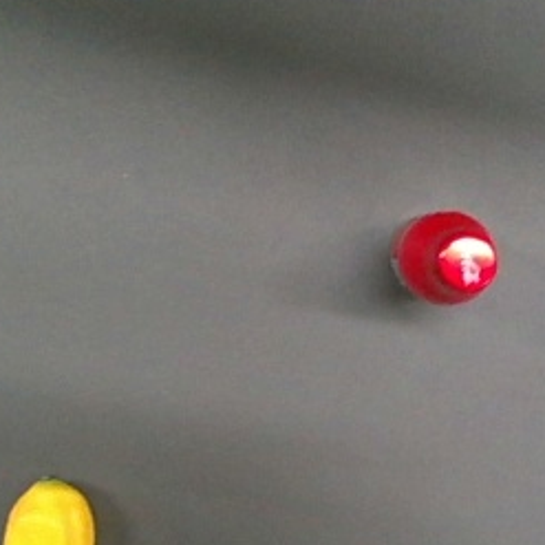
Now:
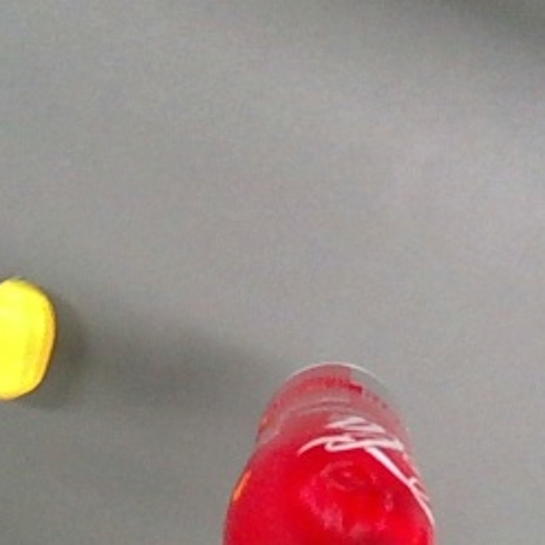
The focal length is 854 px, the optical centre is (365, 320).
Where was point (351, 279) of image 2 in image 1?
[381, 403]
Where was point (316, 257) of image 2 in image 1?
[340, 389]
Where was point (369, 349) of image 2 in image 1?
[415, 471]
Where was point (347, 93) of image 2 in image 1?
[335, 220]
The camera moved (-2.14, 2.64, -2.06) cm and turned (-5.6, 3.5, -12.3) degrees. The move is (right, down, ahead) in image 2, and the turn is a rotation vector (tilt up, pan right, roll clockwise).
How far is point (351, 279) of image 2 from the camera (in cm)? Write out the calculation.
Match in image 1: (381, 403)
Lens distortion: small
With the camera's turn undone = (381, 403) rotated by (5.6, -3.5, 12.3) degrees = (320, 316)
Shift in y = 316 - 279 = 37 px
Pixels from centre = 316 - 320 = -4 px
Depth = (focal length · move down - pixels from centre · move ahead) / shift = (854 · 2.64 - (-4) · (-2.06)) / 37 = (2254.56 - 8.24) / 37 = 2246.32 / 37 = 60.7 cm
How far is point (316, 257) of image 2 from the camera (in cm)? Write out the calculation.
Match in image 1: (340, 389)
Lens distortion: small
With the camera's turn undone = (340, 389) rotated by (5.6, -3.5, 12.3) degrees = (283, 294)
Shift in y = 294 - 257 = 37 px
Pixels from centre = 294 - 320 = -26 px
Depth = (focal length · move down - pixels from centre · move ahead) / shift = (854 · 2.64 - (-26) · (-2.06)) / 37 = (2254.56 - 53.56) / 37 = 2201 / 37 = 59.5 cm
